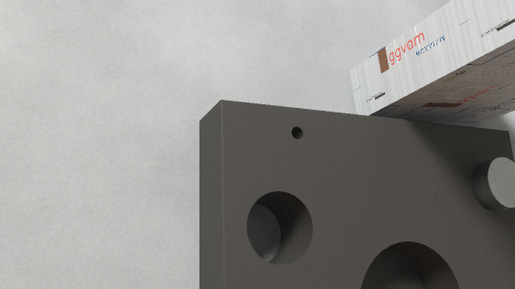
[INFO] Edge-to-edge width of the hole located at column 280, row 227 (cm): 2.2
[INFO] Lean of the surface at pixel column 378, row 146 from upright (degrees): 90
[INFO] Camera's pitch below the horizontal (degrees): 63
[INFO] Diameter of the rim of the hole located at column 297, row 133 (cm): 0.4
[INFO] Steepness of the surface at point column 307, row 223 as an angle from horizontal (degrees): 89
